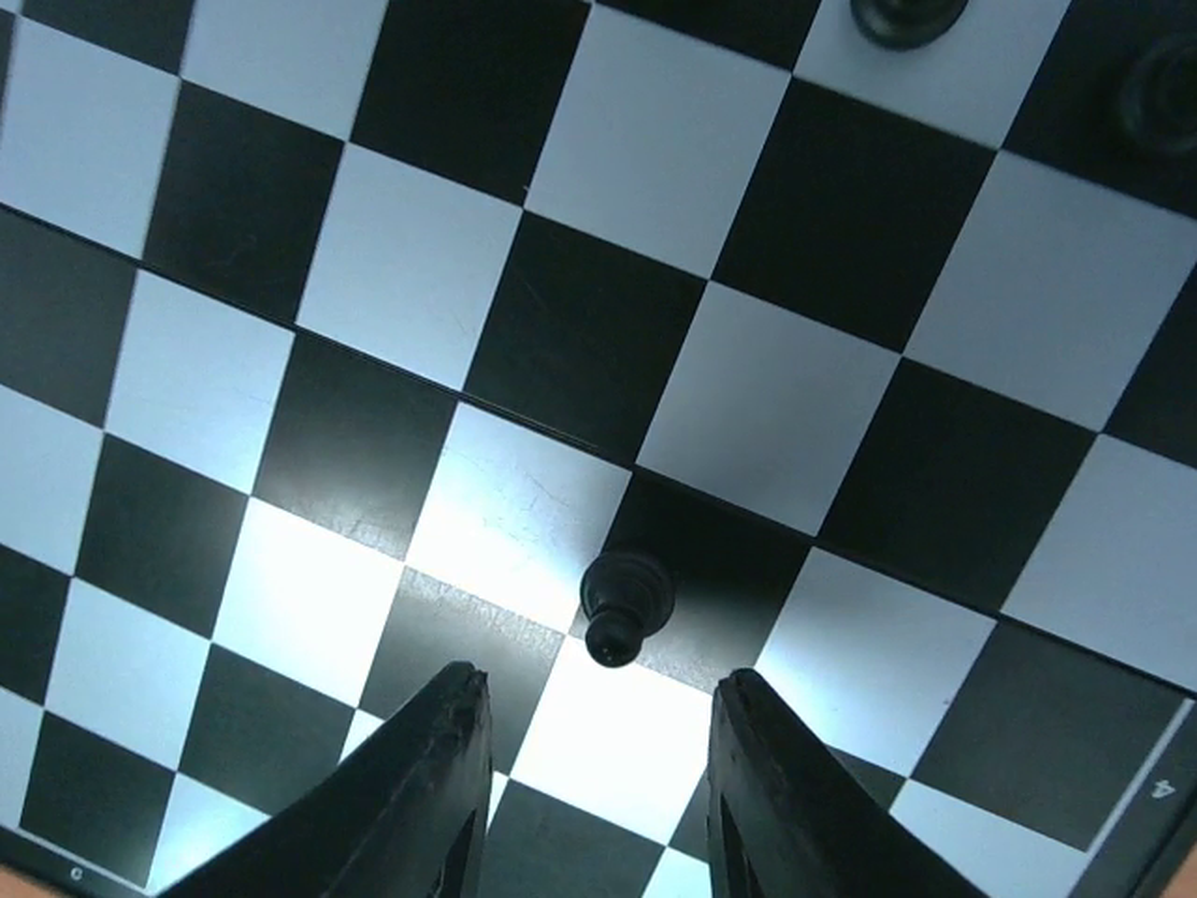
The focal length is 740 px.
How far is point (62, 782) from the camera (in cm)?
15.3
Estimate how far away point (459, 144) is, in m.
0.116
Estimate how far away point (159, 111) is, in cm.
12.3
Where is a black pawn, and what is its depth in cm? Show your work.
Position in the image: (625, 580)
Edge pixels: (584, 608), (672, 608)
Span in the image = 672 - 584 = 88 px
Physical span: about 1.4 cm
Distance = focal length * physical span / span in the image = 740 * 1.4 / 88 = 11.8 cm
